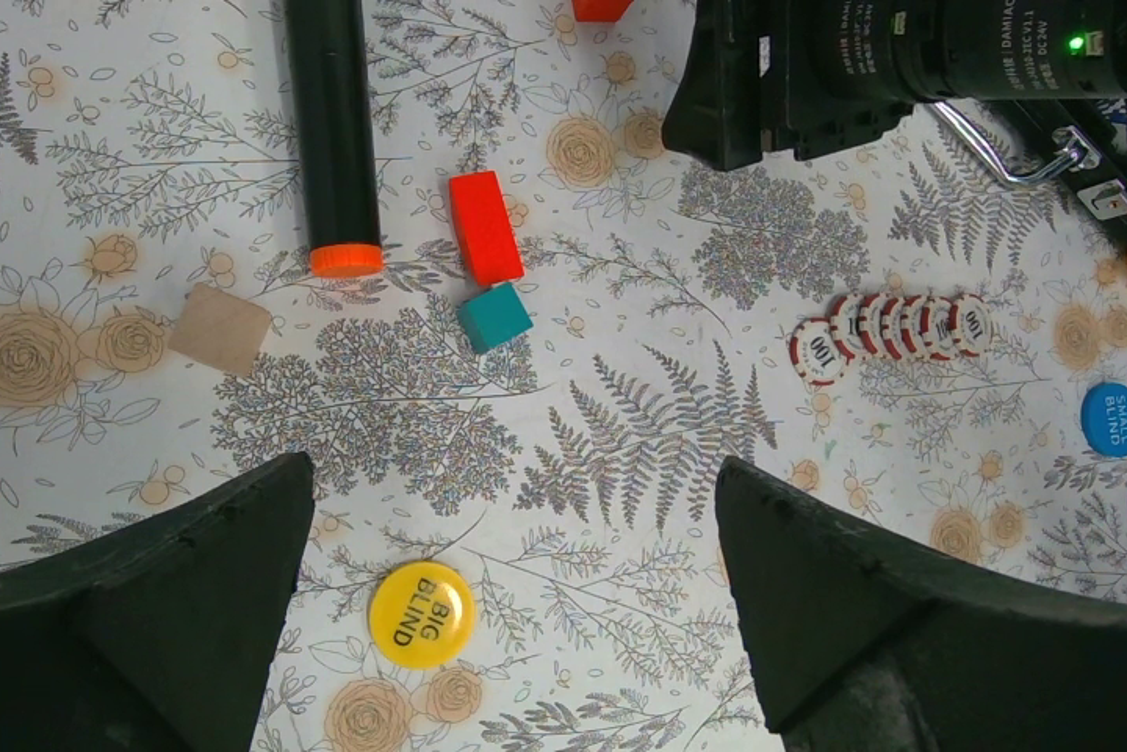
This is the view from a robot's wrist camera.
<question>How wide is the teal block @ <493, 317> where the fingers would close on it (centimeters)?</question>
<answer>2.9 centimeters.</answer>
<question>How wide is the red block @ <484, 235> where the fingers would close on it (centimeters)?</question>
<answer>2.6 centimeters.</answer>
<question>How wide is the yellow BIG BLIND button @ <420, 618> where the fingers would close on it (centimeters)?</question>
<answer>4.9 centimeters.</answer>
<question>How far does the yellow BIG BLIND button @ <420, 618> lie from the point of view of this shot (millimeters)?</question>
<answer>318 millimeters.</answer>
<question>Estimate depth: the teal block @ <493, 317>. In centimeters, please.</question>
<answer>31.7 centimeters.</answer>
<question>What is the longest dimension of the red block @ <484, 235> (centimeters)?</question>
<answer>5.4 centimeters.</answer>
